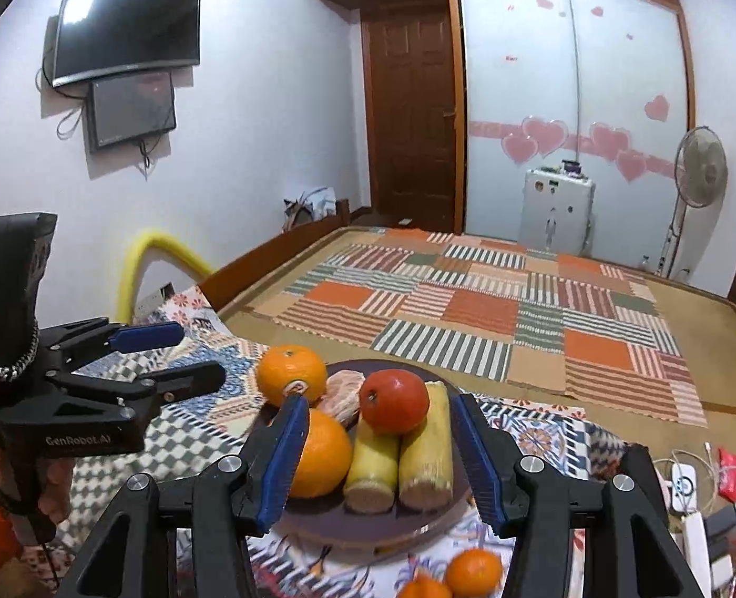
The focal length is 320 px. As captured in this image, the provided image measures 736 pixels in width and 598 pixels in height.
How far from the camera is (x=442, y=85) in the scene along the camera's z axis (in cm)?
214.3

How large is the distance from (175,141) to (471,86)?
5.470 ft

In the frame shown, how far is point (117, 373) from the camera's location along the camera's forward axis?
366mm

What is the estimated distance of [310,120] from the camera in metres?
2.05

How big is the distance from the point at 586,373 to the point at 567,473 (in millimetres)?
448

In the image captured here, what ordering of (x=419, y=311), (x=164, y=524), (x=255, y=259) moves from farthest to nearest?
(x=255, y=259) > (x=419, y=311) > (x=164, y=524)

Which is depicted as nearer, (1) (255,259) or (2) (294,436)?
(2) (294,436)

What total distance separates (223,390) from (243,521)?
313 millimetres

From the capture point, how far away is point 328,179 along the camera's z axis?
2415mm

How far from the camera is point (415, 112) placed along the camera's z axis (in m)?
2.36

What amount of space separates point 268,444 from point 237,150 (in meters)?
1.81

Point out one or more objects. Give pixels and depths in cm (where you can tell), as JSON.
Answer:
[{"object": "red tomato", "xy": [394, 401], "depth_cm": 20.5}, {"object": "power strip", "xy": [695, 548]}, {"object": "dark round plate", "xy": [366, 528], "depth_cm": 17.8}]

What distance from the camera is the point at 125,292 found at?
3.533 feet

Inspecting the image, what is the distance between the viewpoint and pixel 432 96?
222.4 centimetres

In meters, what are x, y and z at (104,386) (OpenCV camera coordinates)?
(-0.125, 0.038, 0.111)

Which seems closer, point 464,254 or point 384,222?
point 464,254

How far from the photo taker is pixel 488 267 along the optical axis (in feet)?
3.33

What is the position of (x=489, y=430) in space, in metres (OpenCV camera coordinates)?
(0.037, 0.040, 0.089)
